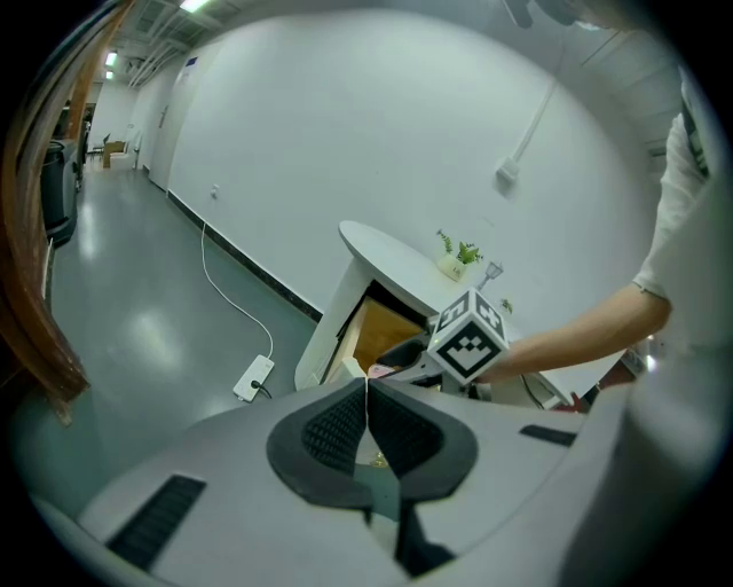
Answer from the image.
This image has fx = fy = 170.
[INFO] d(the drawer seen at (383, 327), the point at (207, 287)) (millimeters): 1138
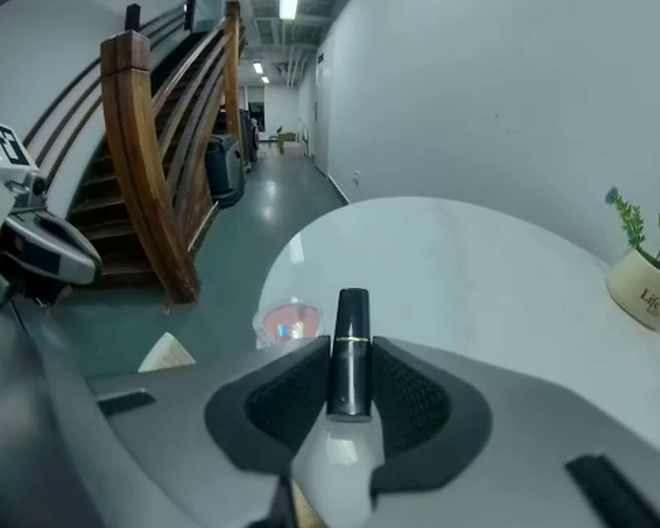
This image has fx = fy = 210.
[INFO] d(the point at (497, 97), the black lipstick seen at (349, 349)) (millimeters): 761
